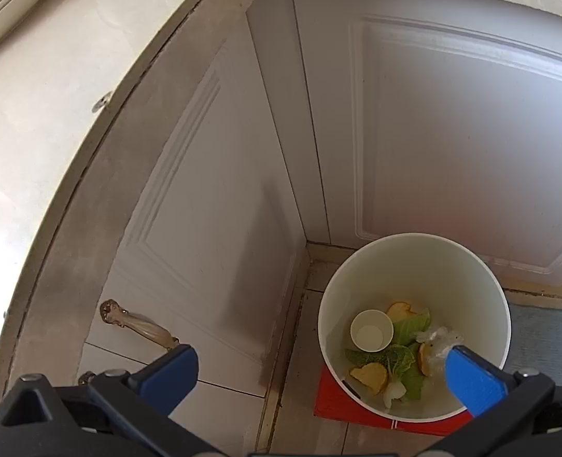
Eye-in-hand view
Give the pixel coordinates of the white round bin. [476, 282]
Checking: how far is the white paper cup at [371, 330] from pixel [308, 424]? 355 millimetres
